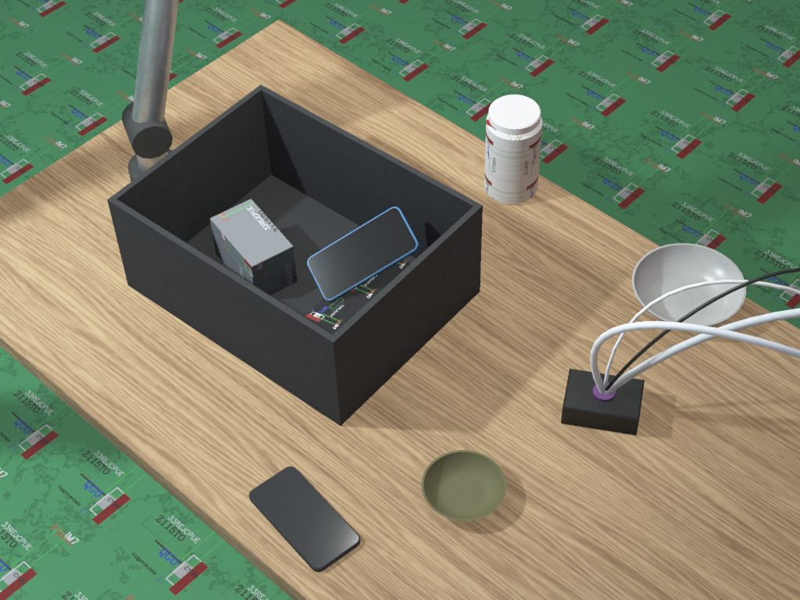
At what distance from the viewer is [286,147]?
2.101 m

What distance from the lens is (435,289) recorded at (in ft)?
6.216

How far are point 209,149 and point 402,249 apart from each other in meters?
0.323

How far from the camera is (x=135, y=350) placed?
6.417 feet

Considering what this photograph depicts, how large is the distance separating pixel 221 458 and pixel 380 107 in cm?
70.6

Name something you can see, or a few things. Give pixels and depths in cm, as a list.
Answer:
- jar (512, 149): 203.9 cm

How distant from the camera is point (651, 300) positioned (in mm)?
1987

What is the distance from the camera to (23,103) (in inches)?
133.30

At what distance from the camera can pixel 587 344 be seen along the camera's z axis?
6.383 feet

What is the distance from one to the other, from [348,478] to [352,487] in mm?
16

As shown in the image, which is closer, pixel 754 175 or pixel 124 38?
pixel 754 175

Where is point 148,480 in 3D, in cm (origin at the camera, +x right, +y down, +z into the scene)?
(-46.9, 33.5, 266.5)

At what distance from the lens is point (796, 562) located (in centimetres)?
171.5

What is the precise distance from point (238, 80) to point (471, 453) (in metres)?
0.839

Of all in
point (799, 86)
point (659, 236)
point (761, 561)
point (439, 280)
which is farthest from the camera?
point (799, 86)

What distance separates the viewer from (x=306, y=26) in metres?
3.557

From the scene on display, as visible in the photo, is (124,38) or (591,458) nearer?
(591,458)

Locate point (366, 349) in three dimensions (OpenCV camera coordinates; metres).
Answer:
(-0.042, 0.063, 1.818)
